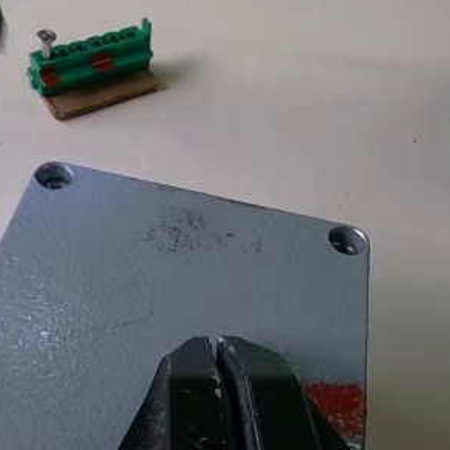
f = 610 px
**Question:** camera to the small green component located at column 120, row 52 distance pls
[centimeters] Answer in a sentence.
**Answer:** The small green component located at column 120, row 52 lies at roughly 22.0 cm from the camera.

